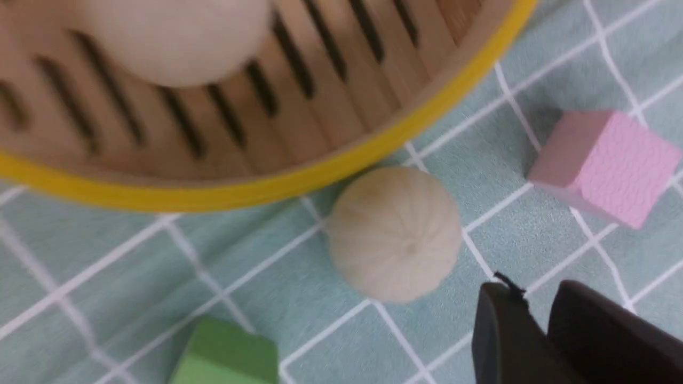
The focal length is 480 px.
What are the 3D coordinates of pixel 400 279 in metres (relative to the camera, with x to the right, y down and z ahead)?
(0.020, 0.029, 0.169)

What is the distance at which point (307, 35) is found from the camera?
164mm

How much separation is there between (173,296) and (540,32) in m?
0.18

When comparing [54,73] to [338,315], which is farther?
[338,315]

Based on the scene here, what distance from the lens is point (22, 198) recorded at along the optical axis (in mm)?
173

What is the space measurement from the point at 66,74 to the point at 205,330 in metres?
0.10

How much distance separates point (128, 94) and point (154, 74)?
3.3cm

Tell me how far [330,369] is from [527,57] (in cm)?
15.2

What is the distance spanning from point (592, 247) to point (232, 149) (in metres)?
0.16

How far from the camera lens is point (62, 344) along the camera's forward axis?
7.09 inches

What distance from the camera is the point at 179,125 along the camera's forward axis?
16.0 cm

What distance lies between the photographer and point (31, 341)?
17.8 centimetres

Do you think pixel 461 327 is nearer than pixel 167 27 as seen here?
No

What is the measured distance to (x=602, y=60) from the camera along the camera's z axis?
0.675 ft

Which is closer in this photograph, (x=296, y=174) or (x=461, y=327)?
(x=296, y=174)

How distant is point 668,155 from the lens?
0.18 m

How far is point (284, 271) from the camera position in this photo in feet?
0.63

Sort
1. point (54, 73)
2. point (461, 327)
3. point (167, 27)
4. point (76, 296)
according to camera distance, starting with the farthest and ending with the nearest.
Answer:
point (461, 327) → point (76, 296) → point (54, 73) → point (167, 27)

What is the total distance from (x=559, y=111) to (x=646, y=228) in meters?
0.07

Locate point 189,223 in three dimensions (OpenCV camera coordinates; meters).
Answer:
(-0.059, 0.010, 0.185)

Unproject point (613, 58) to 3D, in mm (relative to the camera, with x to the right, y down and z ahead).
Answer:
(116, -60, 208)

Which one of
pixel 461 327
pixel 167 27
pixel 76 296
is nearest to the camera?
pixel 167 27

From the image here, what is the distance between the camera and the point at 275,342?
7.67 inches
